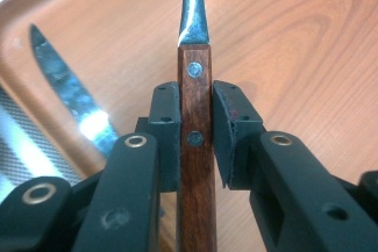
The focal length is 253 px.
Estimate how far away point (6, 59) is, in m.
0.19
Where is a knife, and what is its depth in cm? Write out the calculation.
Pixel: (68, 97)
Opposite edges: (61, 97), (80, 82)
Apparent size = sqrt((80 - 61)^2 + (97 - 82)^2) = 24 px
Physical size ≈ 1.8 cm
Distance from the camera = focal length * physical size / apparent size = 253 * 1.8 / 24 = 19.0 cm
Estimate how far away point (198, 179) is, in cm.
10.1
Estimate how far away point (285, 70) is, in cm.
21.3
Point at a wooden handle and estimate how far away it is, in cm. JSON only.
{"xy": [194, 154], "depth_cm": 10.2}
